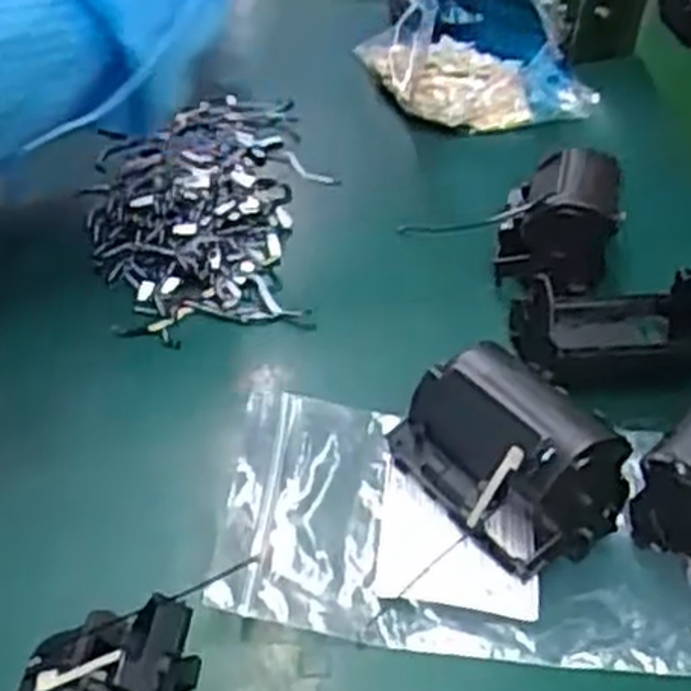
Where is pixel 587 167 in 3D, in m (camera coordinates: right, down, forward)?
(0.107, -0.079, 0.455)

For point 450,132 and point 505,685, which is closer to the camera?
point 505,685

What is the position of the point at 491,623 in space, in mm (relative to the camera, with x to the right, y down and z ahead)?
(44, 83, 306)

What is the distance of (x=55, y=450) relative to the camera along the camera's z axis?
0.360 meters

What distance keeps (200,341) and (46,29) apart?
0.131 meters

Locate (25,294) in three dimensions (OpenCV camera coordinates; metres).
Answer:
(-0.132, -0.021, 0.422)

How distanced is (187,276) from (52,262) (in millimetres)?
62

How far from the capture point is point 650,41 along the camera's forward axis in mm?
735

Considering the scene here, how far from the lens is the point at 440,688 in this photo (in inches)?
11.29

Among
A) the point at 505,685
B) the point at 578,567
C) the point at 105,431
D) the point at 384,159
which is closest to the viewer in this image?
the point at 505,685

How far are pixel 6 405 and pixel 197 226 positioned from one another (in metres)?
0.122

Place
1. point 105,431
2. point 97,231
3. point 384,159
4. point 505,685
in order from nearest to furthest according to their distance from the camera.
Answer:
point 505,685 < point 105,431 < point 97,231 < point 384,159

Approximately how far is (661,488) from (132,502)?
17.4 centimetres

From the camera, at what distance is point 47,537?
33.5 cm

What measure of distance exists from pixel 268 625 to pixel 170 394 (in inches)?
4.59

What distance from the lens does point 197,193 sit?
46.8 cm

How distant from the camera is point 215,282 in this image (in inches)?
16.98

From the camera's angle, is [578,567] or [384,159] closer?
[578,567]

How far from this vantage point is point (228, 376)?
398mm

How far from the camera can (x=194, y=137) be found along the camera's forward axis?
53.3 centimetres

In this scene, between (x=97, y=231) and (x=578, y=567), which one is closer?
(x=578, y=567)

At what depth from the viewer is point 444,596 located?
1.015 feet

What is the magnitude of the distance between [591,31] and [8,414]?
41.8 centimetres
